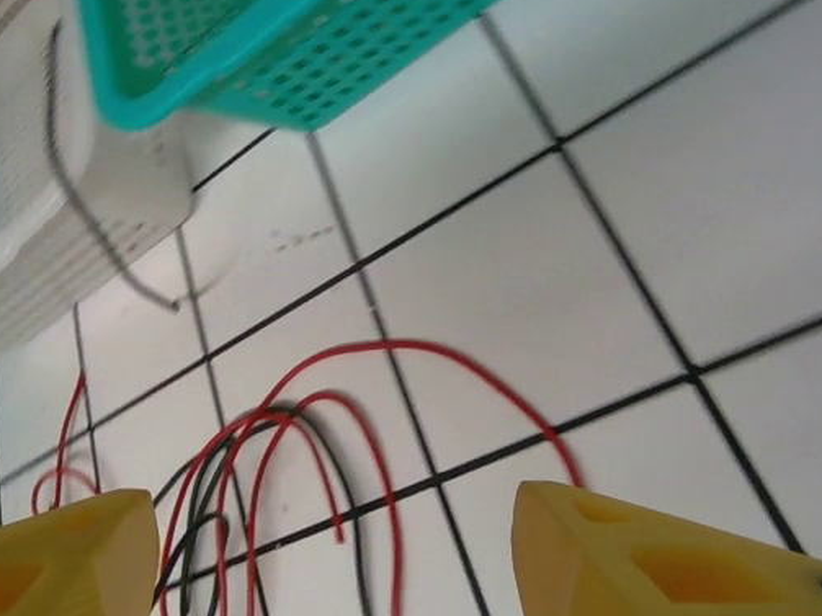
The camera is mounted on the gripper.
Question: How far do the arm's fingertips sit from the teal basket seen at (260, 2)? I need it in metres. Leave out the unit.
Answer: 0.177

